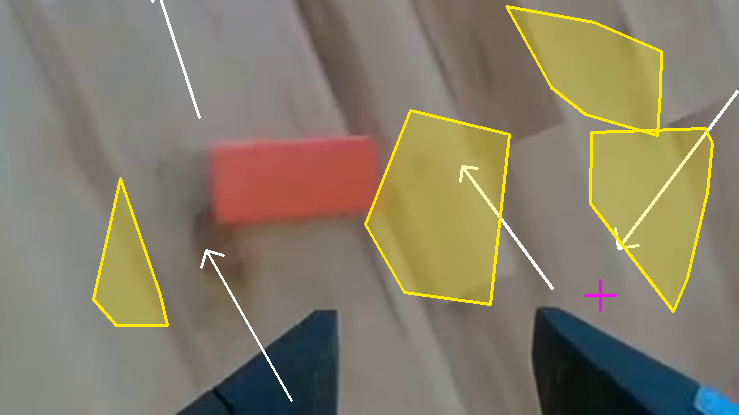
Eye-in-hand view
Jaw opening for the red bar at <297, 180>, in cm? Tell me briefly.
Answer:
The estimated width of the red bar at <297, 180> is 3.1 centimetres.
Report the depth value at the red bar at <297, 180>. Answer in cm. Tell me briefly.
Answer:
From the lens, the red bar at <297, 180> is about 23.6 centimetres away.
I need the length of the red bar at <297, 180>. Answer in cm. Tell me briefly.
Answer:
End to end, the red bar at <297, 180> spans about 6.3 centimetres.
